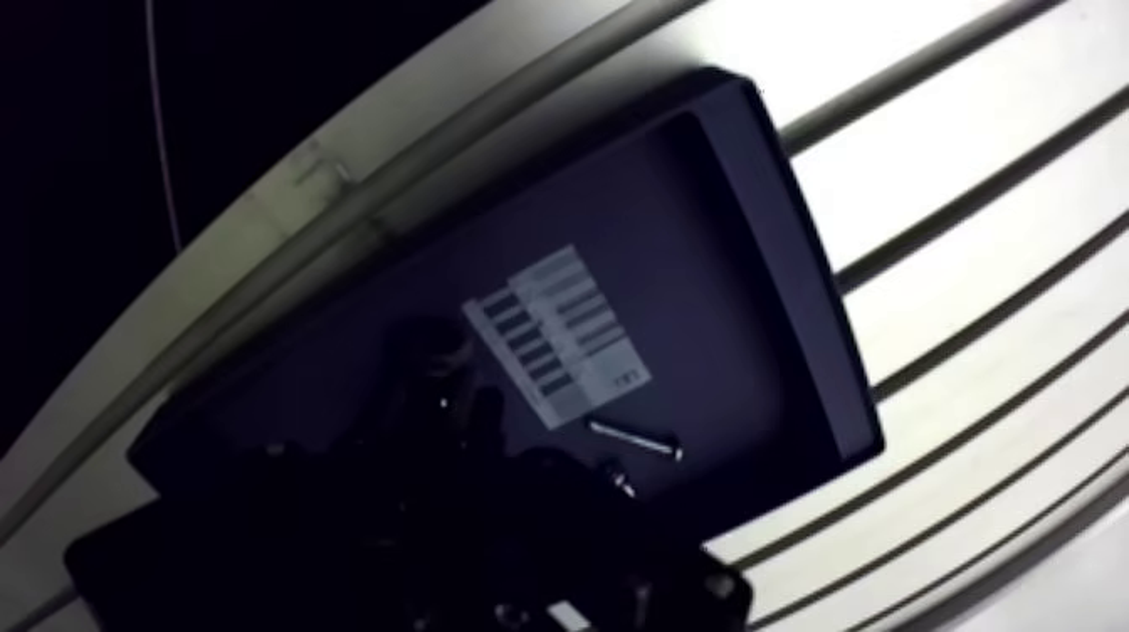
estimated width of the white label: 0.035 m.
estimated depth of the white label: 0.184 m.
